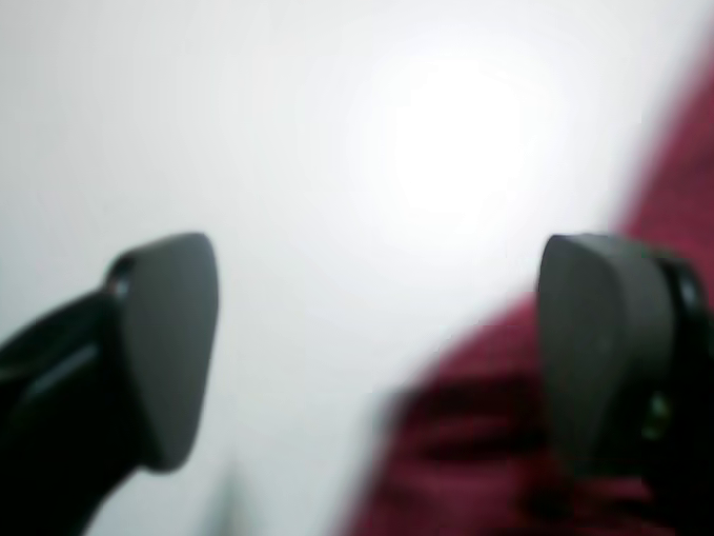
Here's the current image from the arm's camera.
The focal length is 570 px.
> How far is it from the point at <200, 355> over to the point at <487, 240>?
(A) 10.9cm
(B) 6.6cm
A
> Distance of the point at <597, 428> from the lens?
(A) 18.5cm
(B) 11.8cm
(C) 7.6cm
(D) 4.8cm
C
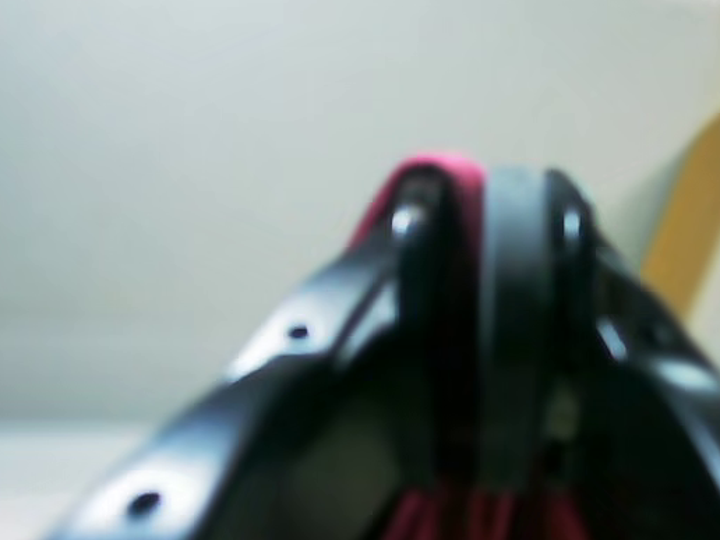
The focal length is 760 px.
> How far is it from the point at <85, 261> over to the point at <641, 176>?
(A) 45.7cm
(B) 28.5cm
A
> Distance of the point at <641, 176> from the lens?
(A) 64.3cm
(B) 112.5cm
A
